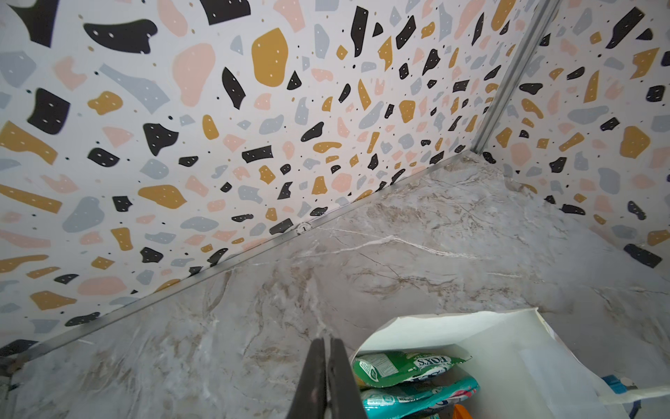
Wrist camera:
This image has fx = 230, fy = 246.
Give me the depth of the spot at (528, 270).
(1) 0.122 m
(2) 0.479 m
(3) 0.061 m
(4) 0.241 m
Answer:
2
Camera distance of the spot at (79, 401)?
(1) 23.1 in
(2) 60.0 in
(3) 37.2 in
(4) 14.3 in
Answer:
4
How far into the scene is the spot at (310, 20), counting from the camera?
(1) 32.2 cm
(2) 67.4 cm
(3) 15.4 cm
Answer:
1
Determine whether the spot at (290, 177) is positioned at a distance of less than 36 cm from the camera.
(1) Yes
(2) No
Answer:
2
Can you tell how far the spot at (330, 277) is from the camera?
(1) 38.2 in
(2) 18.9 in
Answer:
2
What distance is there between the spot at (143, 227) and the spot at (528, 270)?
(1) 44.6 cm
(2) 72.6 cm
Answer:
2
